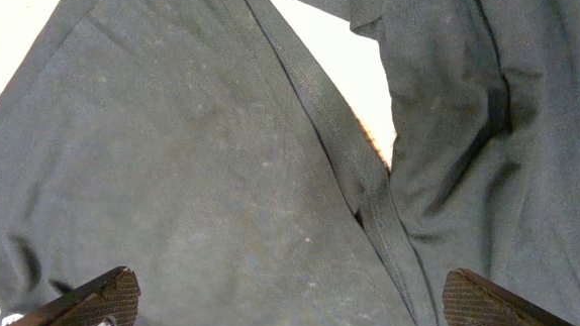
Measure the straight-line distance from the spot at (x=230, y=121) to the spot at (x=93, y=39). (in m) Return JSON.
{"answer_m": 0.131}

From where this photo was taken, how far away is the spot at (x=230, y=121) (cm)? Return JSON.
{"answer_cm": 25.6}

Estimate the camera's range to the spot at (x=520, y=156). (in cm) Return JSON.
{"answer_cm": 19.2}

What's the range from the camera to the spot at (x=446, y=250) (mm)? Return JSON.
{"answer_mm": 241}

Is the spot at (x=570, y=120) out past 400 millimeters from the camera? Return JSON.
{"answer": false}

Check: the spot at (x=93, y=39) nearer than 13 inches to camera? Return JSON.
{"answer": true}

